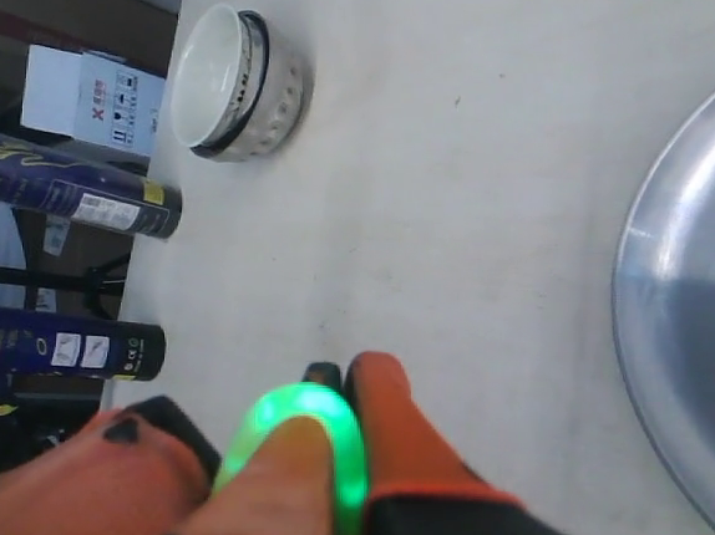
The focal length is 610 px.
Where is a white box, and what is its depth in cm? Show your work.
Position in the image: (84, 93)
Opposite edges: (78, 141), (104, 54)
Size in pixels = √((104 - 78)² + (141 - 54)²) = 91 px
Actual size ≈ 23.4 cm
Depth = focal length · actual size / size in pixels = 610 · 23.4 / 91 = 156.9 cm
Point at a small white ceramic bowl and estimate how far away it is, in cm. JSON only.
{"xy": [238, 81], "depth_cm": 49.2}
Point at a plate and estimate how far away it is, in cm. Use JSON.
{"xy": [680, 324], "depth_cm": 28.9}
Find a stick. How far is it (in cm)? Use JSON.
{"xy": [323, 373], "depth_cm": 11.2}
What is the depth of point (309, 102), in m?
0.551
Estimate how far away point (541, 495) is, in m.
0.328
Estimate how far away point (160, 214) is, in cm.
68.3
